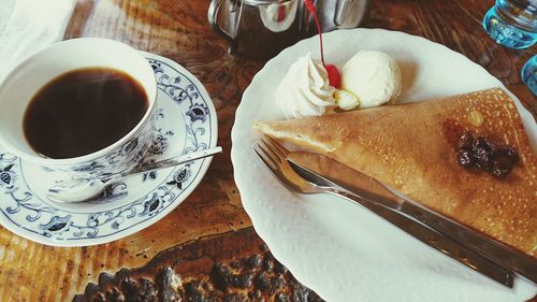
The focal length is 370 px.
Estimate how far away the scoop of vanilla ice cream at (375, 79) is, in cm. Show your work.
Opposite edges: (342, 78), (401, 78)
Real size ≈ 4.5 cm
Size in the image = 401 − 342 = 59 px
Distance from the camera = focal length × real size ÷ size in the image = 370 × 4.5 ÷ 59 = 28.2 cm
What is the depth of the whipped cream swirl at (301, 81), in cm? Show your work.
Opposite edges: (307, 53), (306, 116)
Real size ≈ 4.6 cm
Size in the image = √((307 − 306)² + (116 − 53)²) = 63 px
Distance from the camera = focal length × real size ÷ size in the image = 370 × 4.6 ÷ 63 = 27.0 cm
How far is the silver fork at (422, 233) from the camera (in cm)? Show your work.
Opposite edges: (254, 145), (511, 288)
Real size ≈ 19.0 cm
Size in the image = √((511 − 254)² + (288 − 145)²) = 294 px
Distance from the camera = focal length × real size ÷ size in the image = 370 × 19.0 ÷ 294 = 23.9 cm
